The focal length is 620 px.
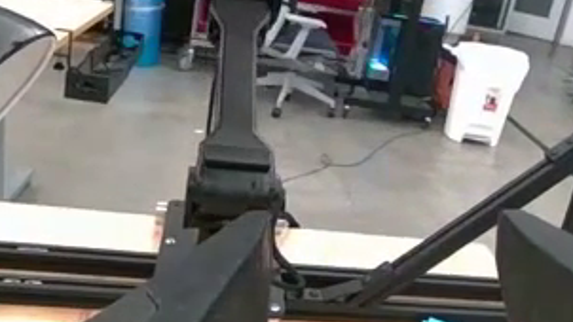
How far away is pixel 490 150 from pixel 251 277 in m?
4.054

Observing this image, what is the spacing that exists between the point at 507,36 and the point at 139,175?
3668 millimetres

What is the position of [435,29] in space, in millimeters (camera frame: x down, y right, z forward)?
(-870, 985, 3963)

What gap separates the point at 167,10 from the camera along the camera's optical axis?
438.3 cm

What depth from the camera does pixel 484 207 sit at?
23.49 inches

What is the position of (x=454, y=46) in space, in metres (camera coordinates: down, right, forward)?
(-0.798, 1.170, 4.171)

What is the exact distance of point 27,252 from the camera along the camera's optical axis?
62.6 centimetres

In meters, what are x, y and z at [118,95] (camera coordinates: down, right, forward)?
(-0.393, -0.992, 3.728)

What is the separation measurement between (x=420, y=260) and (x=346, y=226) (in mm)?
2076

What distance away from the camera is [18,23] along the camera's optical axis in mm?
365

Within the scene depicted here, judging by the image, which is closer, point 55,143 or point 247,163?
point 247,163

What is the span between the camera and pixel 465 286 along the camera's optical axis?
2.258 feet

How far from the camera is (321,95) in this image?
4.066m

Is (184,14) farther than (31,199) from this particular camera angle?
Yes

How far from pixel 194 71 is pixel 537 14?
119.12 inches

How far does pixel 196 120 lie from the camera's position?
3.568 meters

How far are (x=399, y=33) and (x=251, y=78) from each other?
3608mm

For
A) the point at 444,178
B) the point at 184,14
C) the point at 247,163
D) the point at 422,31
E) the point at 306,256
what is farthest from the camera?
the point at 184,14

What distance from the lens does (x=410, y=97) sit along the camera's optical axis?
4163 millimetres

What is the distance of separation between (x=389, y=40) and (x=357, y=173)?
4.396 ft

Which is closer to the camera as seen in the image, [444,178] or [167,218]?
[167,218]

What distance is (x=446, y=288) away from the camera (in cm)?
68.4

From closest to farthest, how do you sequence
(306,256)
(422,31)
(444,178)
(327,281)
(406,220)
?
1. (327,281)
2. (306,256)
3. (406,220)
4. (444,178)
5. (422,31)
